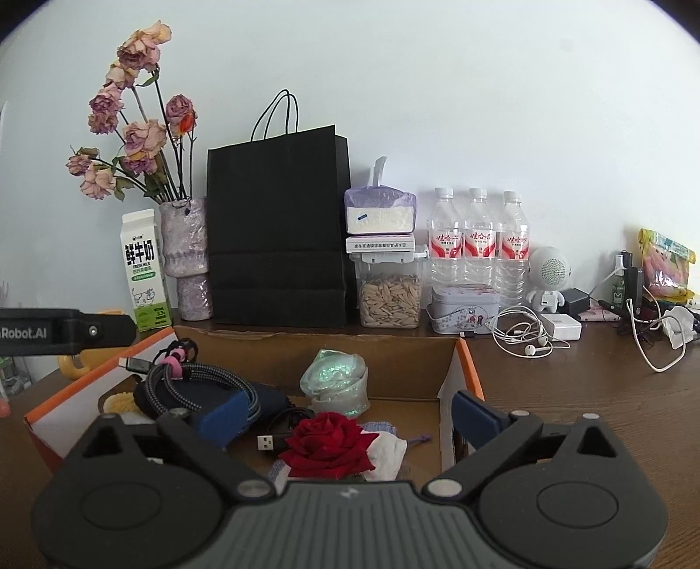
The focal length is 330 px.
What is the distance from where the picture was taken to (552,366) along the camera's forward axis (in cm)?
36.5

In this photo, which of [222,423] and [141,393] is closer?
[222,423]

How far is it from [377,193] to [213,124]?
1.417ft

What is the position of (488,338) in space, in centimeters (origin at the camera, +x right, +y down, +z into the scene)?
(20.9, 3.4, 46.5)

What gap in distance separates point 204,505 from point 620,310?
71.1 centimetres

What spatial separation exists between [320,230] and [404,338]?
267 mm

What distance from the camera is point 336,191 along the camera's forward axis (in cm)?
47.0

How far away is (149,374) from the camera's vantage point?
0.201 meters

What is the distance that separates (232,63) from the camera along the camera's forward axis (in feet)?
1.714

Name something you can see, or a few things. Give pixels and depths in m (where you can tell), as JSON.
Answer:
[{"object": "dark wooden table", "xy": [568, 393], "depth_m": 0.302}, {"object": "glittery clear wrap", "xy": [336, 378]}, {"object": "black USB cable", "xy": [279, 426]}]

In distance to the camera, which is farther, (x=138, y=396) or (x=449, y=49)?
(x=449, y=49)

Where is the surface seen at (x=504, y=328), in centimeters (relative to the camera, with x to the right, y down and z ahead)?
(24.6, 2.0, 47.9)

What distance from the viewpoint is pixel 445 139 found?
1.694ft

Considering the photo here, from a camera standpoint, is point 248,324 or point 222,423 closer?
point 222,423

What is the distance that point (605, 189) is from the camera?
0.474m

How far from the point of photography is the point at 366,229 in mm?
465

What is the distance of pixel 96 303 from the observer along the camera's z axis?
79.5 centimetres

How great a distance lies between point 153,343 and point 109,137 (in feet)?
2.487
